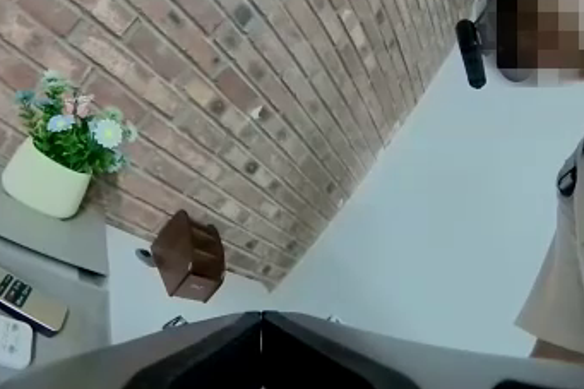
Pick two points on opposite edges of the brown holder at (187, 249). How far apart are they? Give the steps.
Actual size ≈ 17.6 cm
Edges: (153, 241), (224, 277)
Size in pixels = √((224 - 153)² + (277 - 241)²) = 80 px
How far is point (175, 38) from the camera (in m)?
0.425
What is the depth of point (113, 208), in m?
0.501
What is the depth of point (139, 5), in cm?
36.6
